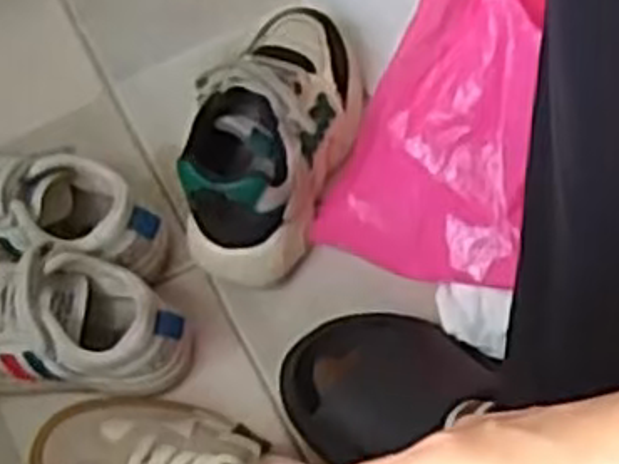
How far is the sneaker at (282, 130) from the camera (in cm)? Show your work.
Edge pixels: (321, 10), (209, 275)
Physical size parallel to the image plane ~ 18.0 cm
Size in the image = sqrt((321 - 209)**2 + (275 - 10)**2) = 288 px
Focal length ~ 1110 px
Distance = focal length * physical size / size in the image = 1110 * 18.0 / 288 = 69.4 cm
